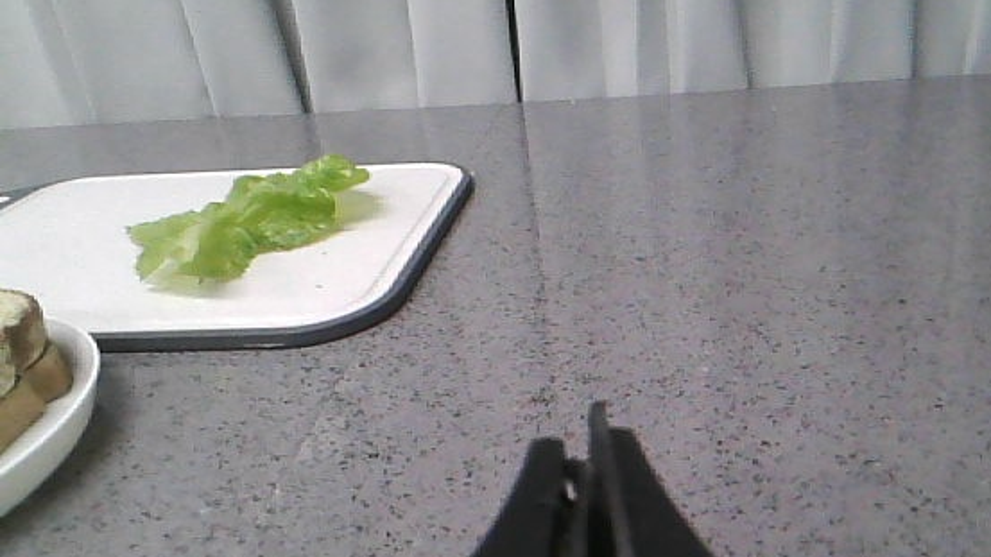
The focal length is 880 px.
From the tips of the fingers, how far is it to the lettuce? -> Approximately 41.4 centimetres.
What's the forward offset of the plate located at x=49, y=439 from the fingertips along the tool axis? -> Approximately 15.8 centimetres.
Where is the plate located at x=49, y=439 left-right relative to the gripper fingers, and how far? -> 17.7 centimetres to the left.
